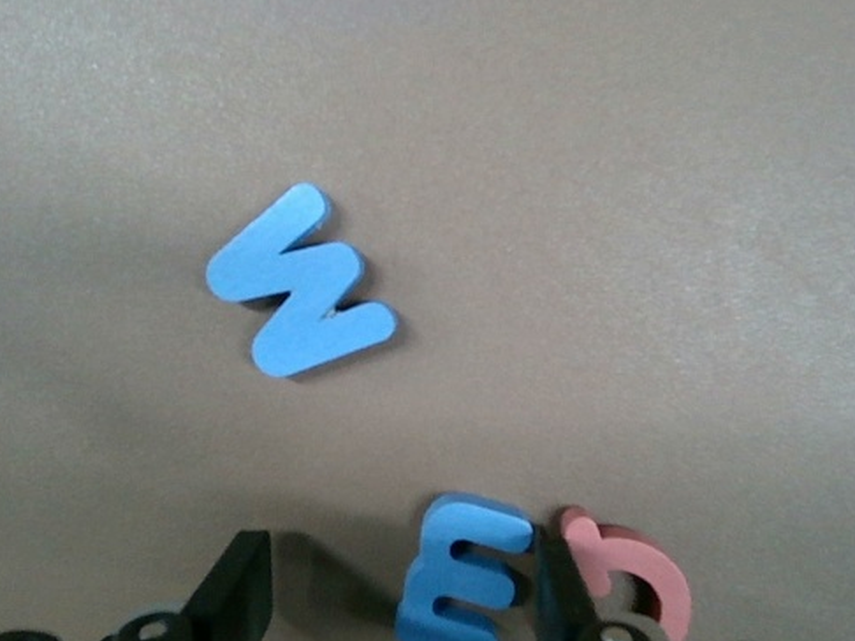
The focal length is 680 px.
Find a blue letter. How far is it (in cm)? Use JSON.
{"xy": [444, 576], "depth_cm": 15.3}
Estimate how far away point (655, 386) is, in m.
0.155
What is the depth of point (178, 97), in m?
0.152
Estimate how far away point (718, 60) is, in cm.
15.0
